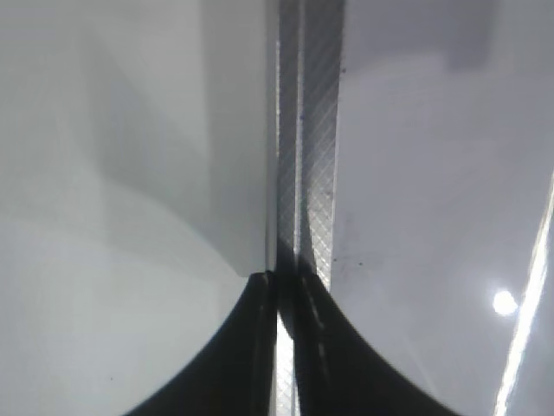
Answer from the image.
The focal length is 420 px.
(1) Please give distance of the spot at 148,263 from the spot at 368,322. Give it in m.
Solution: 0.071 m
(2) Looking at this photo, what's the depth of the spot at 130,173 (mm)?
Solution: 114 mm
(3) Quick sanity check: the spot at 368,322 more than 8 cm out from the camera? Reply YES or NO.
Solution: YES
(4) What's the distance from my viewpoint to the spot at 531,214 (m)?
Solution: 0.127 m
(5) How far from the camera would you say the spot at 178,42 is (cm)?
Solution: 10.1 cm
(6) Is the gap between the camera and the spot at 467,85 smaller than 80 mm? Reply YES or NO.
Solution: NO
